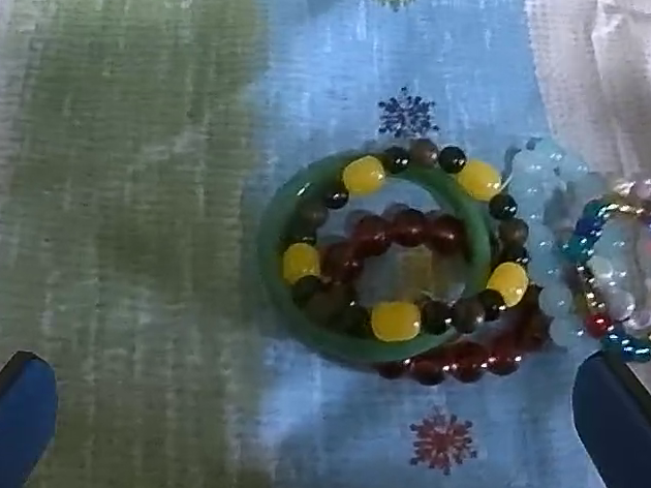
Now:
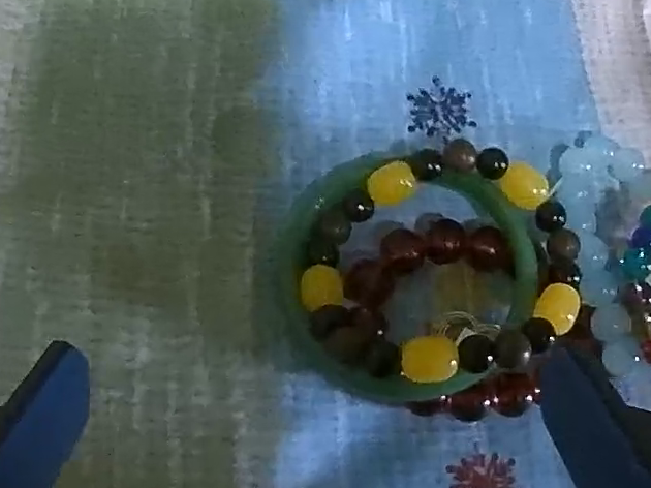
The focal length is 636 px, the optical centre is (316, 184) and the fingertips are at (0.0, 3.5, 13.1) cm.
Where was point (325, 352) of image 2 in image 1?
[304, 317]
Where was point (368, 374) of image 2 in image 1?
[341, 334]
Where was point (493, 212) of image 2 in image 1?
[452, 203]
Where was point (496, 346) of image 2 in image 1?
[454, 311]
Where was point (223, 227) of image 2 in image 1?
[215, 212]
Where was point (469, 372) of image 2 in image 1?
[430, 334]
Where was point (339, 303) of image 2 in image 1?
[317, 276]
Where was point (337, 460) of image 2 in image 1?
[313, 416]
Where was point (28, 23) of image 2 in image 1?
[40, 24]
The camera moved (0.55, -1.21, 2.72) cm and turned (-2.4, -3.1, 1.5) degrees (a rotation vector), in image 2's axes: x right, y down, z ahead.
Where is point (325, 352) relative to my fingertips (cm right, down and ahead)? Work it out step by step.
Match in image 1: (304, 317)
Lens distortion: small
Corrected for the turn = (304, 317) rotated by (2.4, 3.1, -1.5) degrees = (341, 289)
Shift in y = 289 - 352 = -63 px
Pixels from centre = 289 - 184 = 105 px
Depth = (focal length × move down - pixels from centre × move ahead) / shift = (636 × (-1.21) - 105 × 2.72) / (-63) = (-769.56 - 285.6) / (-63) = -1055.16 / (-63) = 16.7 cm
Right of the camera ≈ 0.2 cm
Down from the camera ≈ 4.6 cm
Offset = (right, down, depth) - fingertips = (0.2, 4.6, 16.7) - (0.0, 3.5, 13.1) = (0.2, 1.1, 3.6) cm
Would closing now pinch that exact spot? no
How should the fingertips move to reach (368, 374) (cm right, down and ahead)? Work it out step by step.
Match in image 1: (341, 334)
Lens distortion: small
Corrected for the turn = (341, 334) rotated by (2.4, 3.1, -1.5) degrees = (379, 305)
Shift in y = 305 - 374 = -69 px
Pixels from centre = 305 - 184 = 121 px
Depth = (focal length × move down - pixels from centre × move ahead) / shift = (636 × (-1.21) - 121 × 2.72) / (-69) = (-769.56 - 329.12) / (-69) = -1098.68 / (-69) = 15.9 cm
Right of the camera ≈ 1.3 cm
Down from the camera ≈ 4.9 cm
Offset = (right, down, depth) - fingertips = (1.3, 4.9, 15.9) - (0.0, 3.5, 13.1) = (1.3, 1.4, 2.8) cm
Would closing now pinch that exact spot? no
